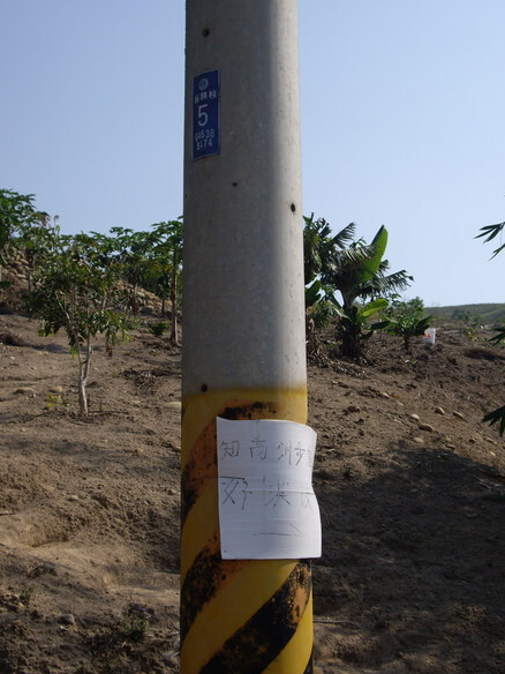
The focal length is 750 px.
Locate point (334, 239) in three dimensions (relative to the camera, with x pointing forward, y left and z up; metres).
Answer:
(12.78, -1.40, 1.65)

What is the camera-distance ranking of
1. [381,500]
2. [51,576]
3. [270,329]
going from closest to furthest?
[270,329], [51,576], [381,500]

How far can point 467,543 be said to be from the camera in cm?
568

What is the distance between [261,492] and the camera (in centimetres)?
221

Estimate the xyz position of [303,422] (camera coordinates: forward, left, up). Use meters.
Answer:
(2.36, -0.16, -0.27)

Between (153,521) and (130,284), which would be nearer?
(153,521)

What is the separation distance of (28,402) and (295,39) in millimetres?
6317

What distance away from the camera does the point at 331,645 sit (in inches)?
154

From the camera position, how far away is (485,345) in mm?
16157

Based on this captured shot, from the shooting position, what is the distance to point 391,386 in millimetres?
11433

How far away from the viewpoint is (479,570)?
5.16 m

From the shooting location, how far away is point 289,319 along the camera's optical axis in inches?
91.9

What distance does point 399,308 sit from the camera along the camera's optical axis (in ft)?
50.1

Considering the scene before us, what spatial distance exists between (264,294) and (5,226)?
11915 millimetres

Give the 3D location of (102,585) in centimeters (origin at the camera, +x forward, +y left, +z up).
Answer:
(406, 81, -134)

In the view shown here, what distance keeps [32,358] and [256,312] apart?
895cm

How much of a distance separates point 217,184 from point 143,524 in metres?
3.37

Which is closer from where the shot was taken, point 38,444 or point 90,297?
point 38,444

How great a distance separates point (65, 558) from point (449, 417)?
7327mm

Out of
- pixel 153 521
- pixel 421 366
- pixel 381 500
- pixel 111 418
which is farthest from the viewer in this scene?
pixel 421 366

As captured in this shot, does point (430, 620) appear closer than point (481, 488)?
Yes

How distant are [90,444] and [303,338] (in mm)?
4326

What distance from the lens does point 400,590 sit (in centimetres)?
474
